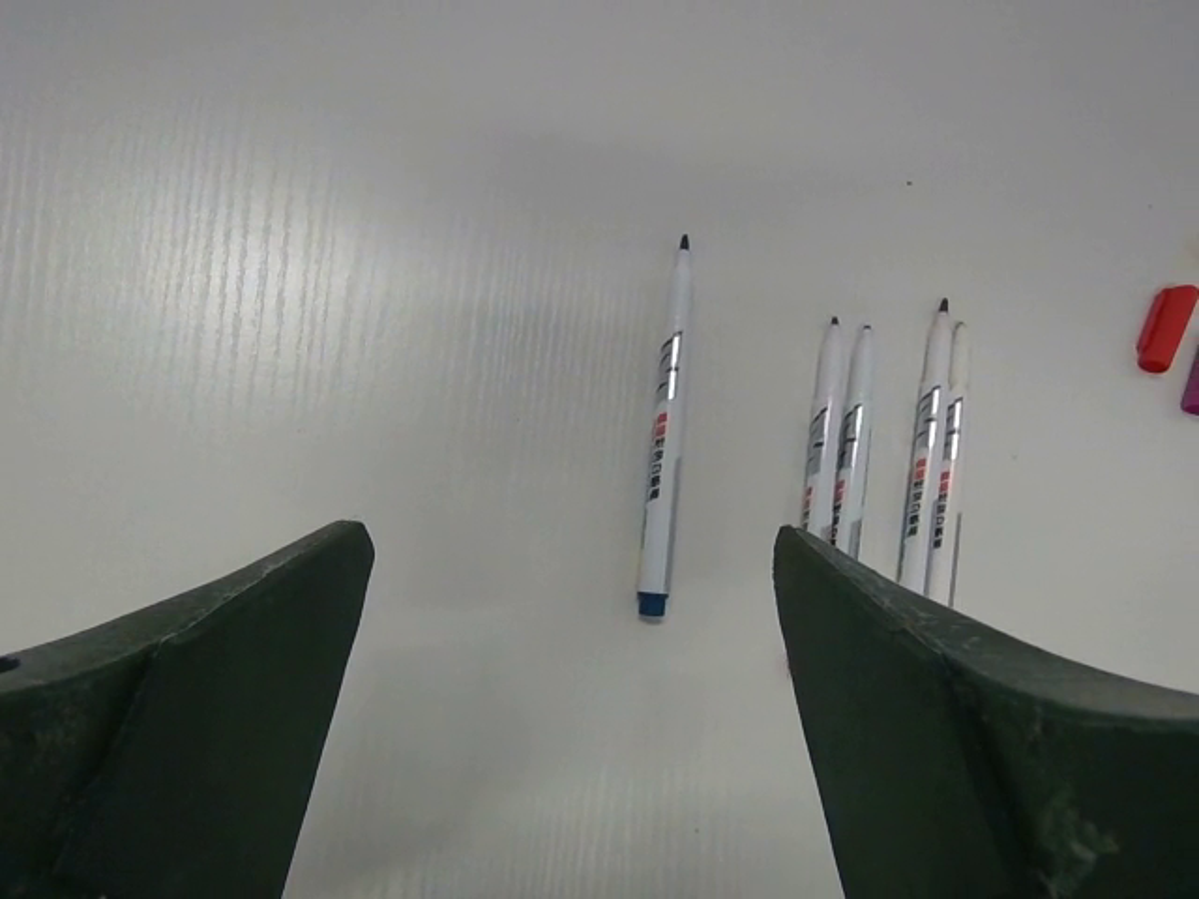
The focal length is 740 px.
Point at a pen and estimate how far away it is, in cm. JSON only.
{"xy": [671, 364], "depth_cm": 25.5}
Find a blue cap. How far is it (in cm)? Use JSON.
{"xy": [651, 604], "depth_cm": 24.3}
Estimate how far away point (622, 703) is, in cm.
24.0
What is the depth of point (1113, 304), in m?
0.314
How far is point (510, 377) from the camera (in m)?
0.245
